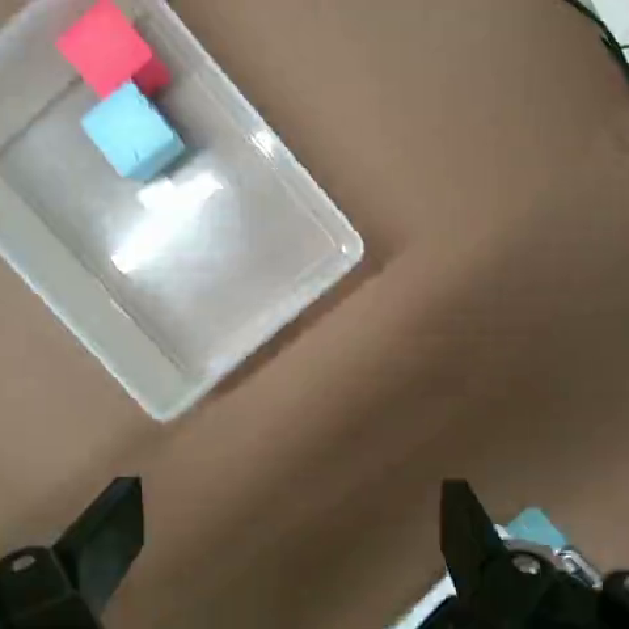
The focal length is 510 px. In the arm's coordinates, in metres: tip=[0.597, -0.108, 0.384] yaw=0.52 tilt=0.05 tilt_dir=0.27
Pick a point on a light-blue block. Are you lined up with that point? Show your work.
Light-blue block: pixel (131, 134)
Spot straight below the gripper: (303, 319)
Gap right in the picture ≈ -0.151 m
Gap up in the picture ≈ 0.175 m
Picture right, in the arm's axes = (cos(yaw), sin(yaw)) = (cos(0.52), sin(0.52)) = (0.868, 0.497)
Picture up, in the arm's axes = (-sin(yaw), cos(yaw)) = (-0.497, 0.868)
Move = gap right × picture right + gap up × picture up = -0.151 × (0.868, 0.497) + 0.175 × (-0.497, 0.868) = (-0.218, 0.077) m
Goal = tip + move = (0.597, -0.108) + (-0.218, 0.077) = (0.379, -0.031) m
Distance to move = √((-0.218)² + 0.077²) = 0.231 m
Lined up (within 0.02 m)? 0.231 ≥ 0.02, so no
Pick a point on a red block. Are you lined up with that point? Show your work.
Red block: pixel (102, 46)
Spot straight below the gripper: (303, 319)
Gap right in the picture ≈ -0.171 m
Gap up in the picture ≈ 0.247 m
Picture right, in the arm's axes = (cos(yaw), sin(yaw)) = (cos(0.52), sin(0.52)) = (0.868, 0.497)
Picture up, in the arm's axes = (-sin(yaw), cos(yaw)) = (-0.497, 0.868)
Move = gap right × picture right + gap up × picture up = -0.171 × (0.868, 0.497) + 0.247 × (-0.497, 0.868) = (-0.271, 0.129) m
Goal = tip + move = (0.597, -0.108) + (-0.271, 0.129) = (0.326, 0.021) m
Distance to move = √((-0.271)² + 0.129²) = 0.300 m
Lined up (within 0.02 m)? 0.300 ≥ 0.02, so no
